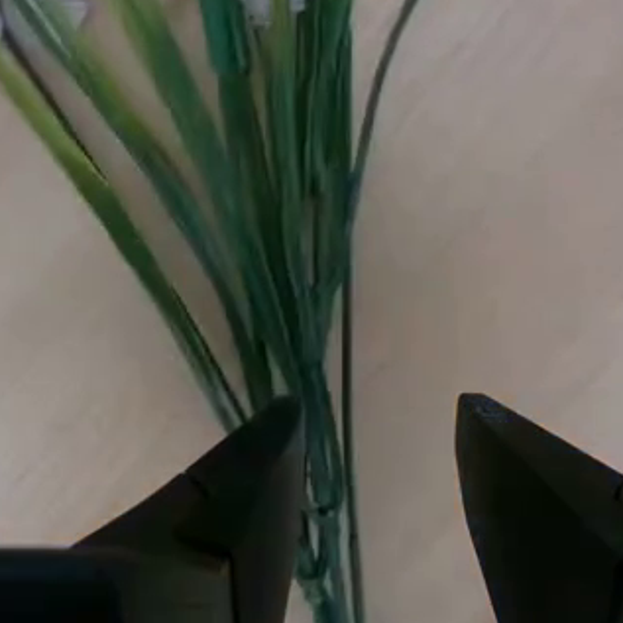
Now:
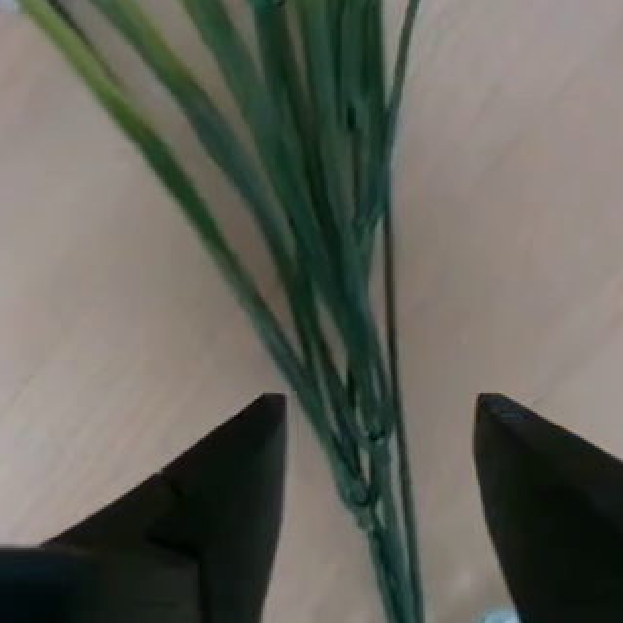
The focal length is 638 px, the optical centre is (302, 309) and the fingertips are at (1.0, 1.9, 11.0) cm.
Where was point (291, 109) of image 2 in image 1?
[253, 173]
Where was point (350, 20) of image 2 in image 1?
[317, 89]
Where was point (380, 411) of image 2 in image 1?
[331, 483]
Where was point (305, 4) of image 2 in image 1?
[272, 73]
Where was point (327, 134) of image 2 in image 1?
[288, 198]
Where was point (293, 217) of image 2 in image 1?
[250, 281]
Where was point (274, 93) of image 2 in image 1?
[236, 156]
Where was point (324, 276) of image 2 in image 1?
[279, 341]
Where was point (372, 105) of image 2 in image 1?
[336, 171]
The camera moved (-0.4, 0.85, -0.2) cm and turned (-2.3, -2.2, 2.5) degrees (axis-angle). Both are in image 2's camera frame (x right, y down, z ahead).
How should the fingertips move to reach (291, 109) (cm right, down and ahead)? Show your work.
In image 1: (253, 173)
Lens distortion: small
Corrected for the turn = (253, 173) rotated by (2.3, 2.2, -2.5) degrees = (271, 148)
Shift in y = 148 − 109 = 39 px
Pixels from centre = 148 − 309 = -161 px
Depth = (focal length × move down − pixels from centre × move ahead) / shift = (638 × 0.85 − (-161) × (-0.2)) / 39 = (542.3 − 32.2) / 39 = 510.1 / 39 = 13.1 cm
Right of the camera = (x − centre x) × depth / focal length = (291 − 302) × 13.1 / 638 = -0.2 cm
Down from the camera = (y − centre y) × depth / focal length = (109 − 309) × 13.1 / 638 = -4.1 cm
From the fingertips = (right, down, depth) − fingertips = (-0.2, -4.1, 13.1) − (1.0, 1.9, 11.0) = (-1.2, -6.0, 2.1) cm
Is that point where the fingertips would close? no
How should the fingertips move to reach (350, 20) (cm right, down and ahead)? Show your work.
In image 1: (317, 89)
Lens distortion: small
Corrected for the turn = (317, 89) rotated by (2.3, 2.2, -2.5) degrees = (332, 59)
Shift in y = 59 − 20 = 39 px
Pixels from centre = 59 − 309 = -250 px
Depth = (focal length × move down − pixels from centre × move ahead) / shift = (638 × 0.85 − (-250) × (-0.2)) / 39 = (542.3 − 50) / 39 = 492.3 / 39 = 12.6 cm
Right of the camera = (x − centre x) × depth / focal length = (350 − 302) × 12.6 / 638 = 0.9 cm
Down from the camera = (y − centre y) × depth / focal length = (20 − 309) × 12.6 / 638 = -5.7 cm
From the fingertips = (right, down, depth) − fingertips = (0.9, -5.7, 12.6) − (1.0, 1.9, 11.0) = (-0.1, -7.6, 1.6) cm
Is that point where the fingertips would close? no
